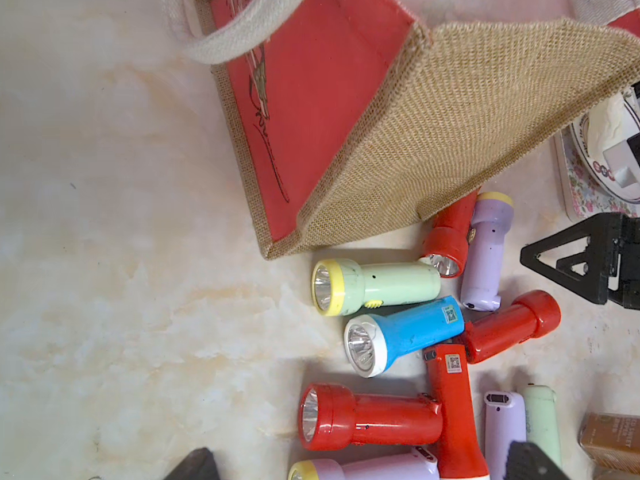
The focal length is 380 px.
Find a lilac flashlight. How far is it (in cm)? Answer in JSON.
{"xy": [494, 212], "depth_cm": 41.9}
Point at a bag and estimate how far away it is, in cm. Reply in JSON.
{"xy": [379, 111], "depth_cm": 16.1}
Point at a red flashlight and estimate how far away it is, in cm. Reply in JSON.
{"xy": [528, 319], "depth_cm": 40.4}
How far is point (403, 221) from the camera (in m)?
0.397
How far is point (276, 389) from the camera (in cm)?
30.9
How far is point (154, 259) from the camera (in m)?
0.293
